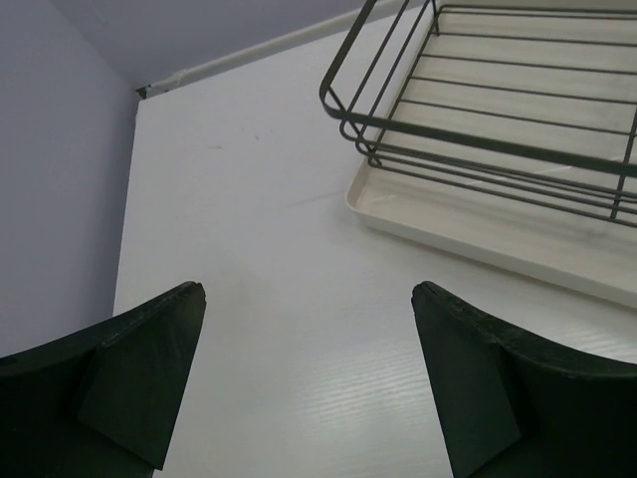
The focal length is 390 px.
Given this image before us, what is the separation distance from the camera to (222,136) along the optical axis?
19.09 inches

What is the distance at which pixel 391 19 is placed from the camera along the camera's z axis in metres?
0.472

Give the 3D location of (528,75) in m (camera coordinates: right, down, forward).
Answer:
(0.194, -0.159, 0.362)

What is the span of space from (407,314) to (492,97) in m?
0.218

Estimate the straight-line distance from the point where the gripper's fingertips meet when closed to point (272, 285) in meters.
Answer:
0.236

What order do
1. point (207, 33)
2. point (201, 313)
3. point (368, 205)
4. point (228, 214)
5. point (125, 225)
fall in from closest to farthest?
point (201, 313) < point (368, 205) < point (228, 214) < point (125, 225) < point (207, 33)

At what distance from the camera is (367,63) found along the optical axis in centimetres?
45.1

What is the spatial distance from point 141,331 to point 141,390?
0.015 m

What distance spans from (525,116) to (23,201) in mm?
486

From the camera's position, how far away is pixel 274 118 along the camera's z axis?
1.550 ft

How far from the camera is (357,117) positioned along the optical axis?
0.853ft

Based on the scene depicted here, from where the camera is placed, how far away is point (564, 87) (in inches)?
13.67

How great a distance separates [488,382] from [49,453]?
0.086m

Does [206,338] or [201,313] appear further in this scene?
[206,338]

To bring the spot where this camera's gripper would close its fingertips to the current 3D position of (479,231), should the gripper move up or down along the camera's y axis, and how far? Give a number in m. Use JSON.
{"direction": "up", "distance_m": 0.027}

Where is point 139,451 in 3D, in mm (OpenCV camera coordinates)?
(-47, 53, 99)

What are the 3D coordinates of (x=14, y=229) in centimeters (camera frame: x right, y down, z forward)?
(-29.4, -1.4, 36.9)

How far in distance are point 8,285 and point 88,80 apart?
29.9 centimetres

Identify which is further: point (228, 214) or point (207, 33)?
point (207, 33)

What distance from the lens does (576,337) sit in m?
0.289

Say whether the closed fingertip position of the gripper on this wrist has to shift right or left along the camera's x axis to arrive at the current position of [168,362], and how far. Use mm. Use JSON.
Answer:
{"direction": "left", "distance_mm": 40}

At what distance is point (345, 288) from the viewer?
35.7 cm

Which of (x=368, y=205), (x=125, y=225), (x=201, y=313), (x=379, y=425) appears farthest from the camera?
(x=125, y=225)

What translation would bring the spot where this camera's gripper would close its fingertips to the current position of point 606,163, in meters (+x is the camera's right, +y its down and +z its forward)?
(0.156, -0.059, 0.053)

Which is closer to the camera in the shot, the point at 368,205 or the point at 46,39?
the point at 368,205

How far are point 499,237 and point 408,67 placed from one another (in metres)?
0.204

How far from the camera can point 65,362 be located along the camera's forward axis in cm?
7.3
